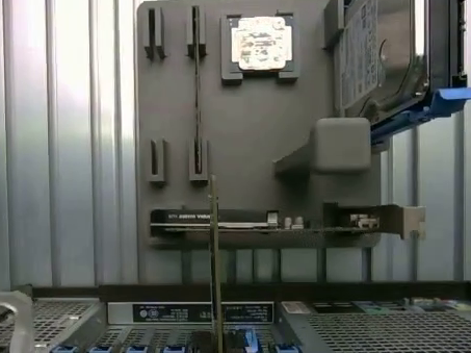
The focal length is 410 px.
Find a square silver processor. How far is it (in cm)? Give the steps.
Pixel: (261, 39)
Opposite edges: (232, 43), (291, 43)
Apparent size = 291 - 232 = 59 px
Physical size: about 4.9 cm
Depth = focal length * physical size / apparent size = 410 * 4.9 / 59 = 34.1 cm
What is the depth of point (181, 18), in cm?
35.2
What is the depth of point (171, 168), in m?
0.353
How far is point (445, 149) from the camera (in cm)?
34.9
